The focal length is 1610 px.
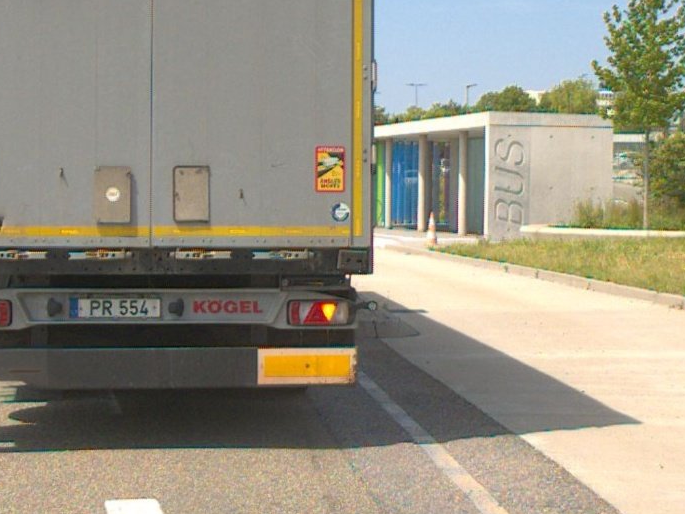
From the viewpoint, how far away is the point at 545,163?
133 ft

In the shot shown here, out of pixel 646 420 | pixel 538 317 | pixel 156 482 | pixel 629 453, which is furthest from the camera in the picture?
pixel 538 317

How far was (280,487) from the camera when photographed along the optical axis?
8.20m

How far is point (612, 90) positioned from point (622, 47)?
36.1 inches

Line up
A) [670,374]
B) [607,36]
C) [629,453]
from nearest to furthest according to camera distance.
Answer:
[629,453], [670,374], [607,36]

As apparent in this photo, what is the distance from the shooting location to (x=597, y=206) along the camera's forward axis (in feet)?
134

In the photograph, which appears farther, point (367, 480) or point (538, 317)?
point (538, 317)

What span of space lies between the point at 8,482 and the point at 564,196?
33316 mm

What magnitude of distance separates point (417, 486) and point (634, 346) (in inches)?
293

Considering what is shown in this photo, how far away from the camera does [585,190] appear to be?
40926 millimetres

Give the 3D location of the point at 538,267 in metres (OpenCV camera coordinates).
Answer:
(3.31, 0.16, 27.47)

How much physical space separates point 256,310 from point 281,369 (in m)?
0.36

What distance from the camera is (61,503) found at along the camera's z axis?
779cm

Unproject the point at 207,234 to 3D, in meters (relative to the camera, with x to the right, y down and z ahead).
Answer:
(-0.74, -0.12, 8.91)

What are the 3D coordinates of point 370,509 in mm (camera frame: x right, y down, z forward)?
(128, 1127, 7648)

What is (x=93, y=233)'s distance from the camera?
887 centimetres

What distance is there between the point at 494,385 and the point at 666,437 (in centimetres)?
262

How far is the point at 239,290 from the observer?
36.8 feet

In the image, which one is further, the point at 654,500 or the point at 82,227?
the point at 82,227

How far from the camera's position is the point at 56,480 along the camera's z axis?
832cm

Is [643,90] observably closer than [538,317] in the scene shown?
No

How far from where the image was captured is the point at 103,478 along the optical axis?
8.33 meters

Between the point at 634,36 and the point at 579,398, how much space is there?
78.0 ft
